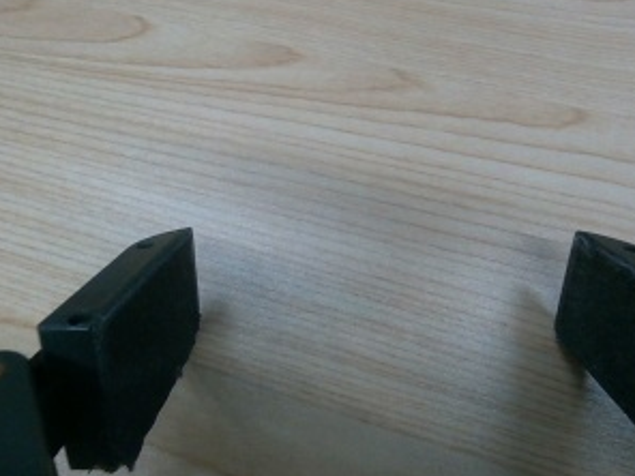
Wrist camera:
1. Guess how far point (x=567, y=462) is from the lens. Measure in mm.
Approx. 87 millimeters
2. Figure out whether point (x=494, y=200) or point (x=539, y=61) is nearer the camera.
Point (x=494, y=200)
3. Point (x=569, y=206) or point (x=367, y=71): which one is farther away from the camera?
Point (x=367, y=71)
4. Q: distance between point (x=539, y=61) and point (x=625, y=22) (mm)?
Approx. 36 millimeters
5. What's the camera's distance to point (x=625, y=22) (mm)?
Approx. 144 millimeters
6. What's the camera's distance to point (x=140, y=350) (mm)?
Approx. 71 millimeters
